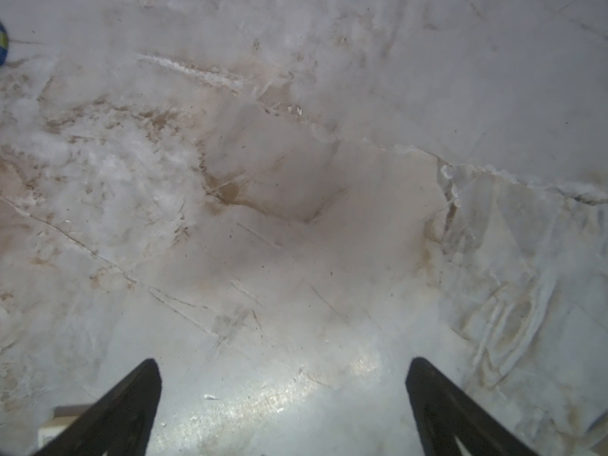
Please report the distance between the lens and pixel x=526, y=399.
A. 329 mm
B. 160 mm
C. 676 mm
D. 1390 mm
B. 160 mm

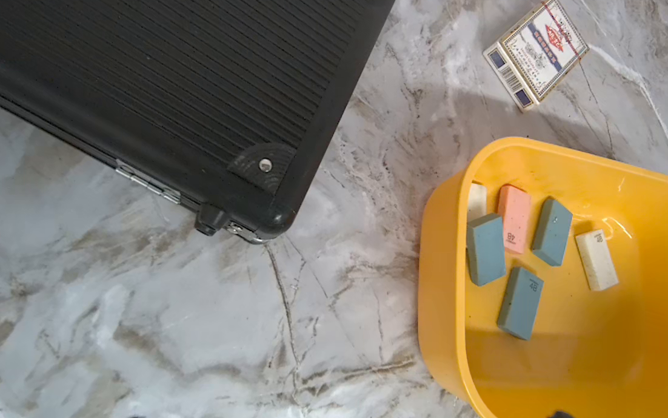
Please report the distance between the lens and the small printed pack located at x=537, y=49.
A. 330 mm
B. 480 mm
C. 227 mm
A. 330 mm

